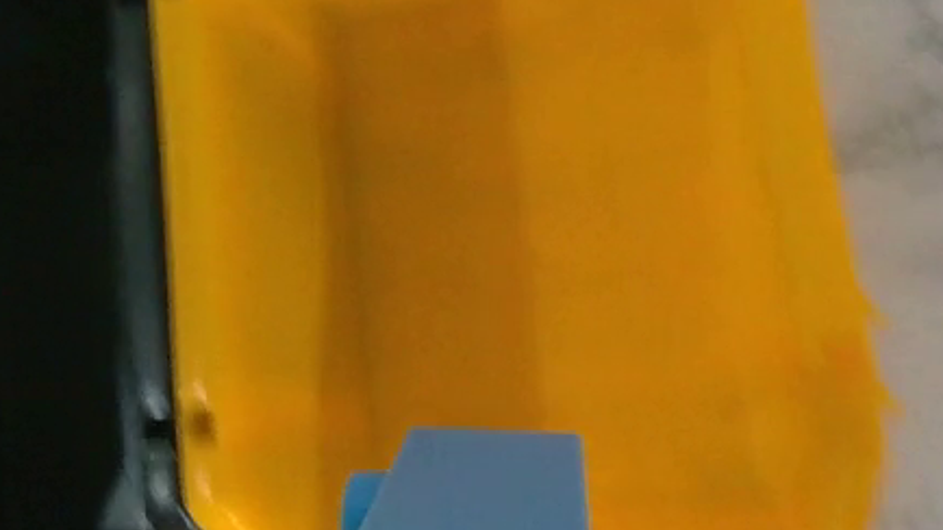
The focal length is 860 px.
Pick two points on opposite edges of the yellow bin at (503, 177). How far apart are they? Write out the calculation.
Real size ≈ 12.1 cm
Opposite edges: (168, 219), (841, 219)
Apparent size = 841 - 168 = 673 px
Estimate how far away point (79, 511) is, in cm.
25.7
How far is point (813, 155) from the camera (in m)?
0.138
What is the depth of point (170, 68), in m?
0.169
